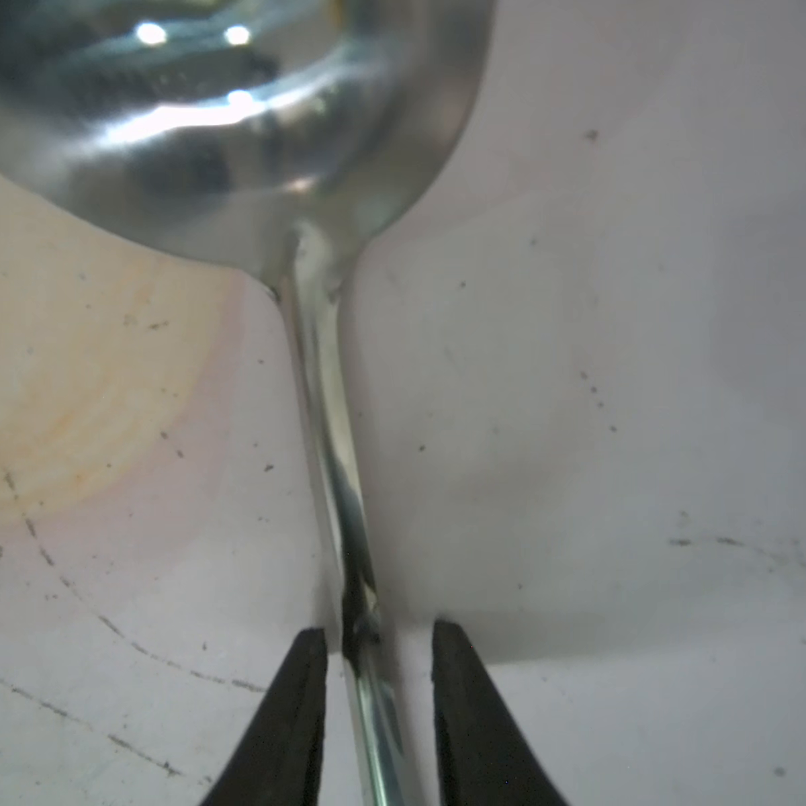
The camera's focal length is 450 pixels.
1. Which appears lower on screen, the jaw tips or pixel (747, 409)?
the jaw tips
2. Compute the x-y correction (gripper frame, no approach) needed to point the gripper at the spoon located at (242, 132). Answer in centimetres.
2.2 centimetres to the left / 9.0 centimetres up
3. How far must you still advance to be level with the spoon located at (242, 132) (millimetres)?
about 21 millimetres
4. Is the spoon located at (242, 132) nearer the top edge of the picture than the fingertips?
yes
